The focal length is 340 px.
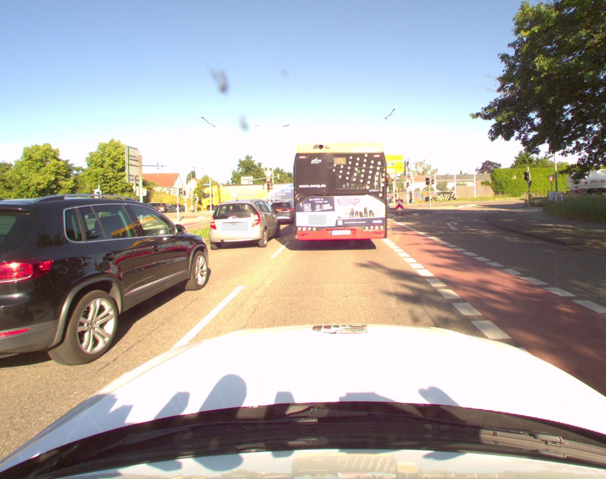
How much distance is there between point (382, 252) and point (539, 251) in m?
4.15

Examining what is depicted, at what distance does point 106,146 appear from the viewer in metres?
58.6

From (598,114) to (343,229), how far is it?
449 inches

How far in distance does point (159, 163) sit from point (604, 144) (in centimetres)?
3873

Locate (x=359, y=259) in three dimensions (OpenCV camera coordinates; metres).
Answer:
(1.42, 0.47, 8.26)

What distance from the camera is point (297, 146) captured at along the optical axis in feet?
29.9

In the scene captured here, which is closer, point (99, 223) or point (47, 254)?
point (47, 254)

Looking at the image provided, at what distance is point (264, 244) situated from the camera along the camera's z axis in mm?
11122

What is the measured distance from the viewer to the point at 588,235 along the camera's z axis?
980 centimetres

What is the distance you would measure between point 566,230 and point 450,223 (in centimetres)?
630

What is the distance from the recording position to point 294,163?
29.8 ft

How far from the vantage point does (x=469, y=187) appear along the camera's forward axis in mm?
61366

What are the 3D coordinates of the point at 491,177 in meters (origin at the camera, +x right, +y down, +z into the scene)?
(36.80, -11.83, 61.59)

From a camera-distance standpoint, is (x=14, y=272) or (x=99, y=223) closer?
(x=14, y=272)

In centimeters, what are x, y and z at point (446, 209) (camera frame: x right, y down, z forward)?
(1279, -254, 2882)

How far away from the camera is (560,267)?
21.8 feet

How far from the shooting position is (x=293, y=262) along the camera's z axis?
8.18 m

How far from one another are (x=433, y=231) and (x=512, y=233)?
9.59 ft

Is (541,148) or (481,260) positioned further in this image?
(541,148)

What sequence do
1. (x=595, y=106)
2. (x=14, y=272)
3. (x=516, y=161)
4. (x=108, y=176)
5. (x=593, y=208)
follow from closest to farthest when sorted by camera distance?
(x=14, y=272)
(x=595, y=106)
(x=593, y=208)
(x=108, y=176)
(x=516, y=161)

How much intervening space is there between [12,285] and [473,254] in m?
8.56

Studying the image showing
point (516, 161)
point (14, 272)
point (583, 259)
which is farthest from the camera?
point (516, 161)

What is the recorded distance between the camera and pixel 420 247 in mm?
9692
